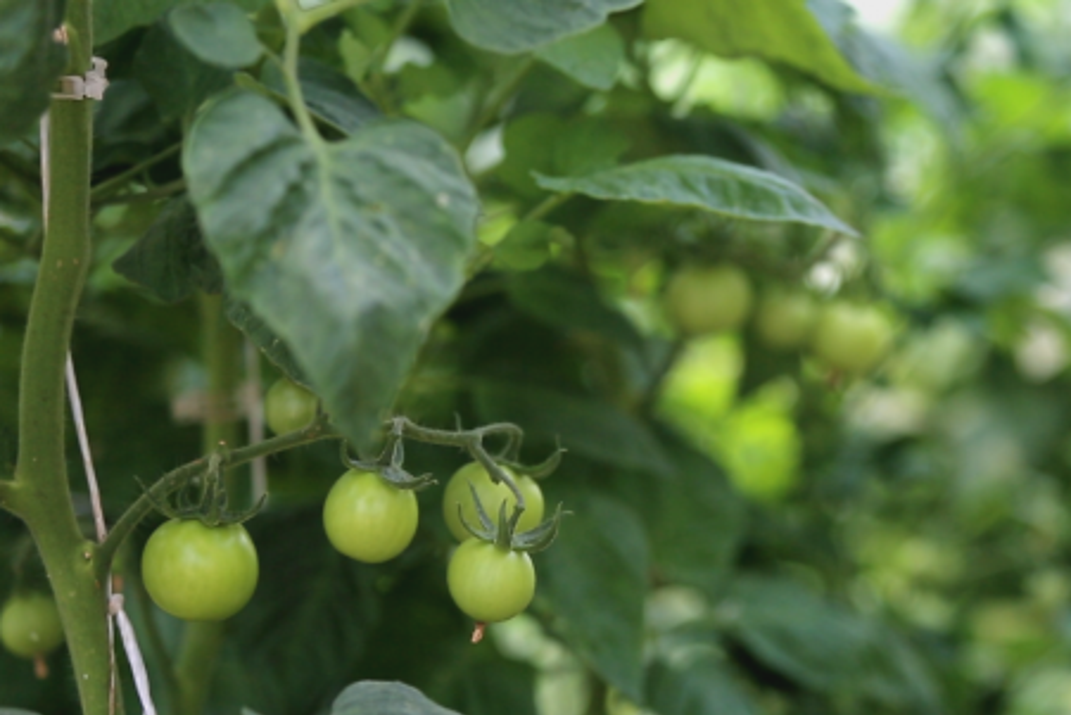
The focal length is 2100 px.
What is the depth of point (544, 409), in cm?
77.8
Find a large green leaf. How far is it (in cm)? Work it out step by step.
Position in the image: (333, 243)
Opposite edges: (233, 93), (412, 362)
Size in pixels = √((412 − 233)² + (362 − 93)²) = 323 px
Real size ≈ 7.6 cm
Depth = focal length × real size ÷ size in pixels = 2100 × 7.6 ÷ 323 = 49.4 cm
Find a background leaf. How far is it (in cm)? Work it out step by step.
Position in the image: (704, 188)
Opposite edges: (537, 174), (856, 231)
Size in pixels = √((856 − 537)² + (231 − 174)²) = 324 px
Real size ≈ 9.4 cm
Depth = focal length × real size ÷ size in pixels = 2100 × 9.4 ÷ 324 = 60.9 cm
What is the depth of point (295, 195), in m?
0.507
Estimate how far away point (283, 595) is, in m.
0.747
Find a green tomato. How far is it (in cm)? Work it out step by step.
Position in the image: (200, 571)
Opposite edges: (141, 561), (255, 578)
Size in pixels = √((255 − 141)² + (578 − 561)²) = 115 px
Real size ≈ 3.1 cm
Depth = focal length × real size ÷ size in pixels = 2100 × 3.1 ÷ 115 = 56.6 cm
